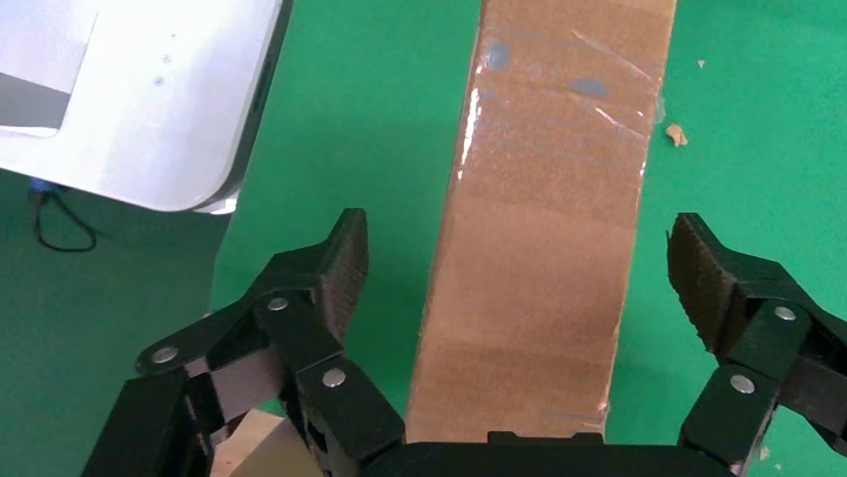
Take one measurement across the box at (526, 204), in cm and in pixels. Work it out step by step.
Actual size ≈ 5.1 cm
Edges: (448, 191), (637, 223)
Apparent size = √((637 - 448)² + (223 - 191)²) = 192 px
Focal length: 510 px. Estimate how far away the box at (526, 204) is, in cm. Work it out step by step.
Depth = focal length × actual size / apparent size = 510 × 5.1 / 192 = 13.5 cm
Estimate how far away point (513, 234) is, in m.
0.137
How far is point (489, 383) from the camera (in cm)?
13.5
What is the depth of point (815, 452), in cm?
33.0
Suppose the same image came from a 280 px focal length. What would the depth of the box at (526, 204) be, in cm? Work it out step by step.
Depth = focal length × actual size / apparent size = 280 × 5.1 / 192 = 7.4 cm
